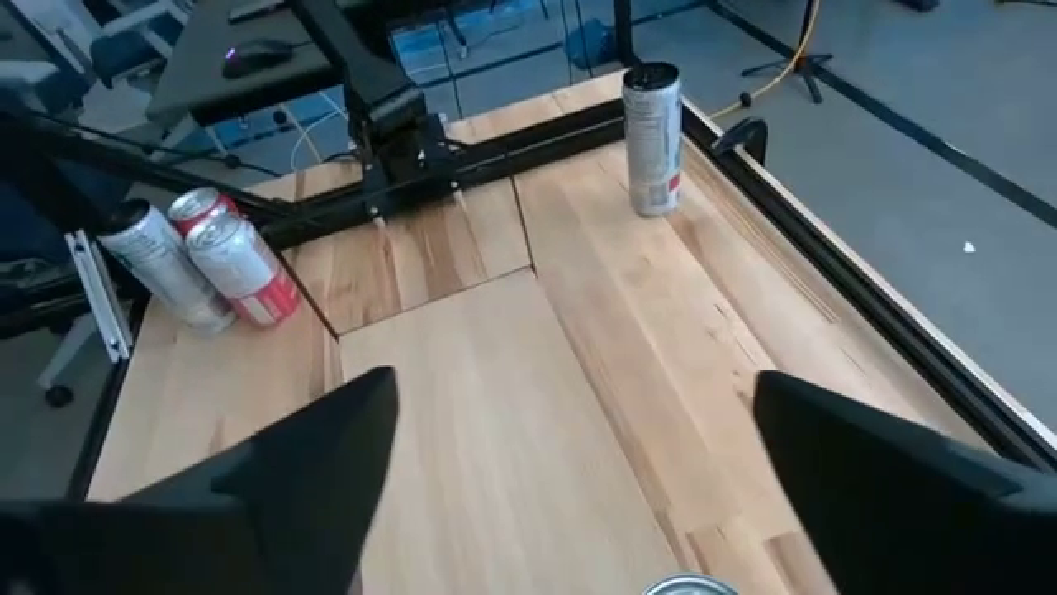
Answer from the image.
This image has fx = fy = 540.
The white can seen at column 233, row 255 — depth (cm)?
Approximately 53 cm.
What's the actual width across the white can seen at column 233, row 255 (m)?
0.07 m
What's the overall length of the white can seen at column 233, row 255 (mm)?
It measures roughly 127 mm.
